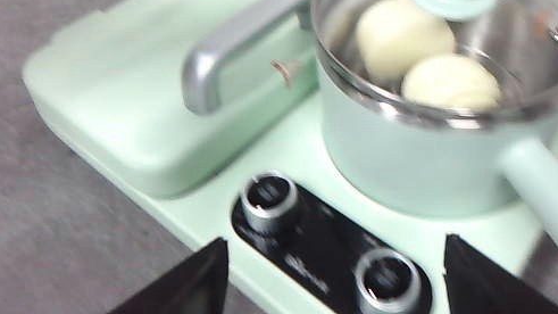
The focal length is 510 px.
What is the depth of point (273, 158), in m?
0.344
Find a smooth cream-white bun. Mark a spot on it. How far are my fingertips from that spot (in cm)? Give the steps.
Where the fingertips would meet: at (338, 253), depth: about 12.3 cm
Smooth cream-white bun: at (447, 81), depth: about 29.6 cm
Forward = object depth - fingertip depth = 29.6 - 12.3 = 17.3 cm
Right of the fingertips: about 6.4 cm
Down from the fingertips: about -5.8 cm
Distance = sqrt(forward^2 + right^2 + down^2) = sqrt(17.3^2 + 6.4^2 + (-5.8)^2) = 19.3 cm
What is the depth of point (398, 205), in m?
0.310
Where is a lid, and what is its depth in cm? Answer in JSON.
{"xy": [508, 17], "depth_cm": 33.3}
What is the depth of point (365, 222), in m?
0.310
